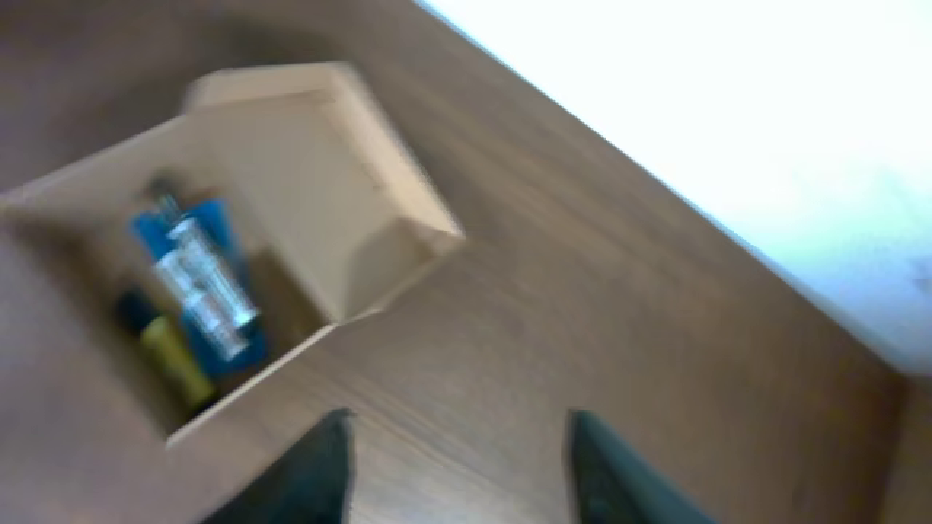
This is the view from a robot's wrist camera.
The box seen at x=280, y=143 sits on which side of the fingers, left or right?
Measured against the claw, the box seen at x=280, y=143 lies left.

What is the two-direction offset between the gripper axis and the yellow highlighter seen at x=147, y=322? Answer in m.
To line the gripper up with the yellow highlighter seen at x=147, y=322 in its own frame, it should move 0.260m left and 0.136m down.

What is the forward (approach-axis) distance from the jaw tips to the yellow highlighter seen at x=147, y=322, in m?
Moving straight along its axis, the tool tip reaches the level of the yellow highlighter seen at x=147, y=322 after 0.256m.

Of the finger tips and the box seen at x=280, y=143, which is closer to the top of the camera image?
The box seen at x=280, y=143 is closer to the top edge than the finger tips.

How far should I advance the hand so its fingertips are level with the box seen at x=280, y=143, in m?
Moving straight along its axis, the tool tip reaches the level of the box seen at x=280, y=143 after 0.328m.

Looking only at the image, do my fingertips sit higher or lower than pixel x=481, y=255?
The fingertips are lower in the image.

